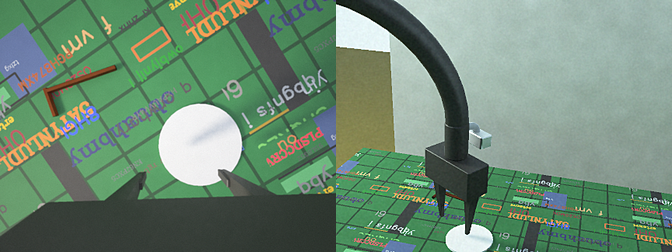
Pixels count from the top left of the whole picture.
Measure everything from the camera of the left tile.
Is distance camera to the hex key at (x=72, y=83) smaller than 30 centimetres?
yes

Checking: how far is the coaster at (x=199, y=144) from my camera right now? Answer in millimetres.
182

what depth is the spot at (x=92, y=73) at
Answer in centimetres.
17.9

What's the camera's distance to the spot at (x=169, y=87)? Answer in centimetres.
18.3

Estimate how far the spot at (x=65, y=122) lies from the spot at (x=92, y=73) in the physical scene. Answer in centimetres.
6.5

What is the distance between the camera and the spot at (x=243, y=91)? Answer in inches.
7.1

